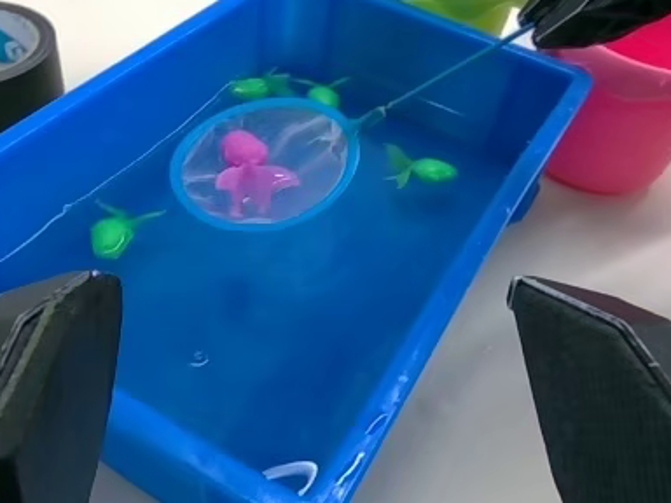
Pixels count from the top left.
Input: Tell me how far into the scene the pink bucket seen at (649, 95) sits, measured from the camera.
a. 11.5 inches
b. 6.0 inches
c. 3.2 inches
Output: a.
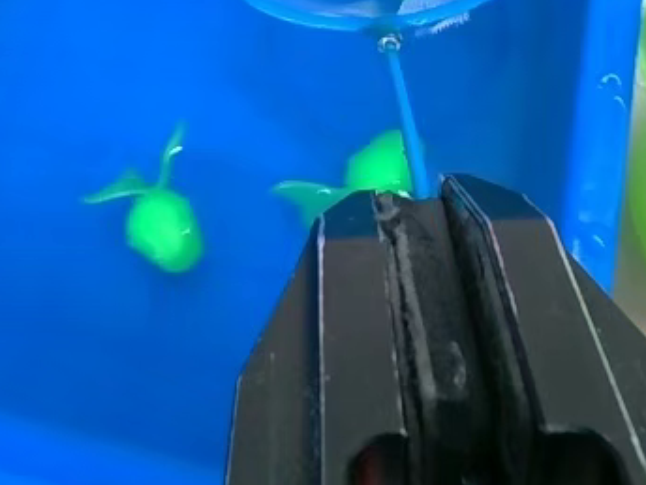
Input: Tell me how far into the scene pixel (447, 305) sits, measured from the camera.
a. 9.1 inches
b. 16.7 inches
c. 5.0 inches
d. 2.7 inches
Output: d.
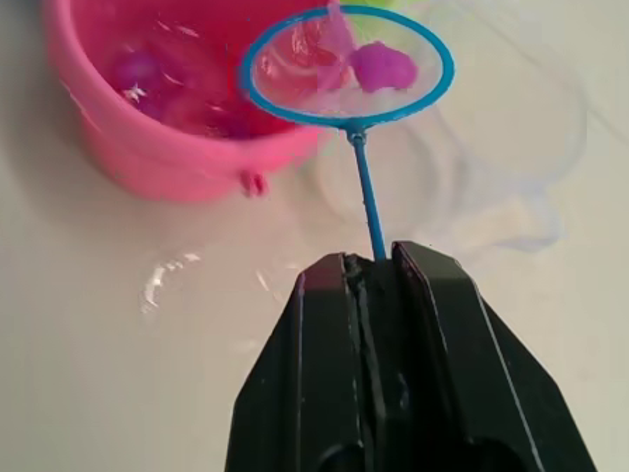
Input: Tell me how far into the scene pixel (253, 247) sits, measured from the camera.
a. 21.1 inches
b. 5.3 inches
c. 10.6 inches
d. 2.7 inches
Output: c.
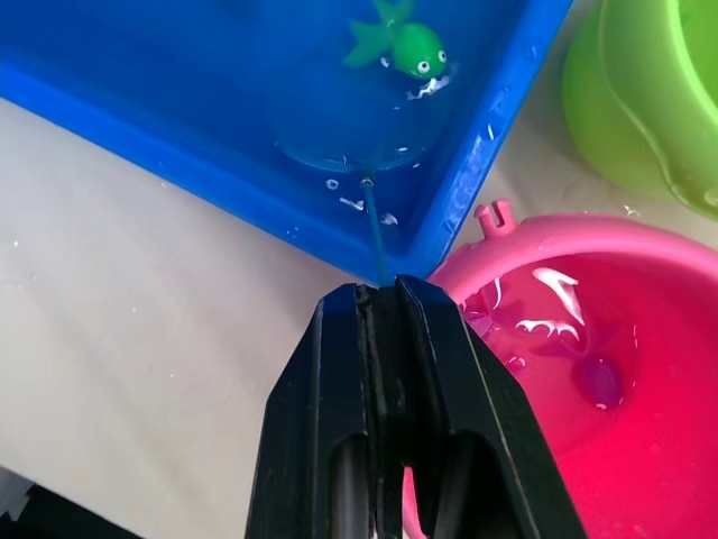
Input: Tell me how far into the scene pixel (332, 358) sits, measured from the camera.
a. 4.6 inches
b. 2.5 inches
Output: b.
